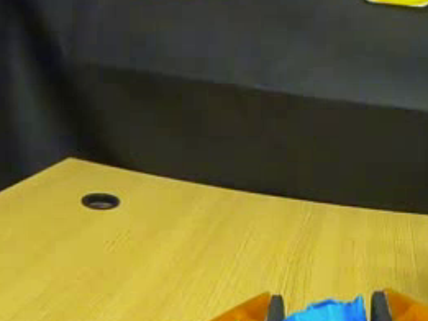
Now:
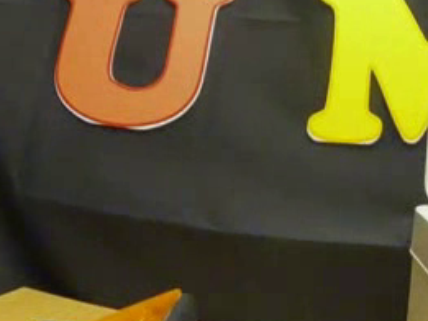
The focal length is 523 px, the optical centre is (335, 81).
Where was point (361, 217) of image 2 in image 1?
[414, 80]
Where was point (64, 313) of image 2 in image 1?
[113, 183]
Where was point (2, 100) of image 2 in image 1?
out of view
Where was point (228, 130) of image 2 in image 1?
out of view
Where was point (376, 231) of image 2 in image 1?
out of view
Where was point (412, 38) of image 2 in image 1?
out of view
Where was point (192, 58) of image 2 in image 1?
out of view
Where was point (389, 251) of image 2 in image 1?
out of view
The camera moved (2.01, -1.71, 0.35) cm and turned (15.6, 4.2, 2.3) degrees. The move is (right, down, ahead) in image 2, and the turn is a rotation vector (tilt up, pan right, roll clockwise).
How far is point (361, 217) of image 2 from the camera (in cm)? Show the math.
Same point in image 1: (414, 80)
Lens distortion: too large to triangulate
Depth ≈ 73.6 cm
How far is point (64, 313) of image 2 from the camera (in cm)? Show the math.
Same point in image 1: (113, 183)
Lens distortion: too large to triangulate
Depth ≈ 60.8 cm
